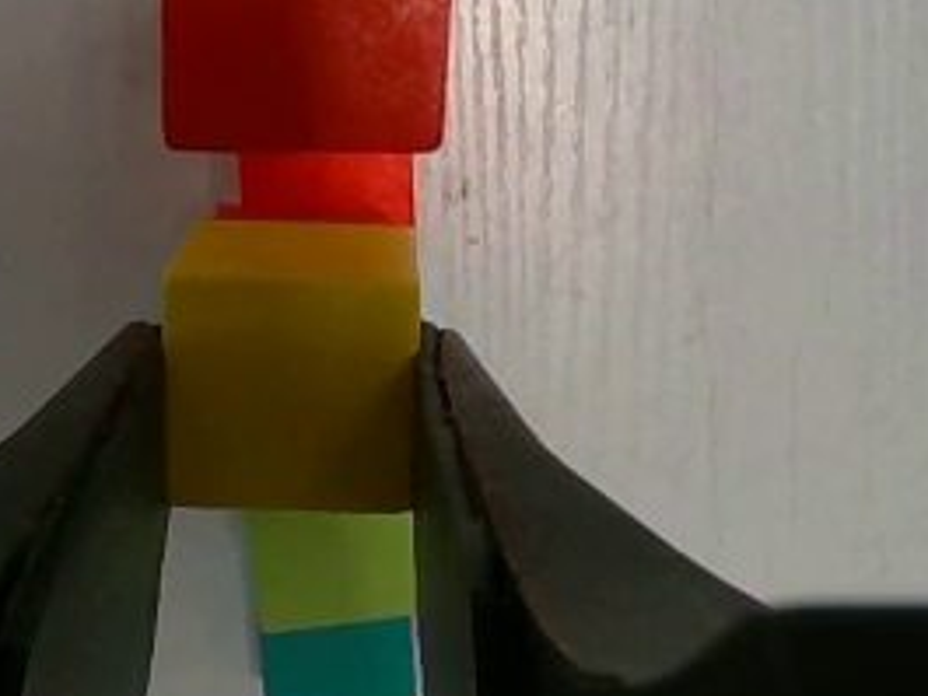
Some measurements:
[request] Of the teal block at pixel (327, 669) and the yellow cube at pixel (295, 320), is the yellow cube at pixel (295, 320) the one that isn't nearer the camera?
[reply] no
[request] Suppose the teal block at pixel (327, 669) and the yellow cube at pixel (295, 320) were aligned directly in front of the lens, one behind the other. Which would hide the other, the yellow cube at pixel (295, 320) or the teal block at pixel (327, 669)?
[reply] the yellow cube
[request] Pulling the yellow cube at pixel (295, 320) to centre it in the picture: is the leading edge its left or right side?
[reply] right
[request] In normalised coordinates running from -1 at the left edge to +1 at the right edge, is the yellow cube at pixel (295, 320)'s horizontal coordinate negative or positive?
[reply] negative
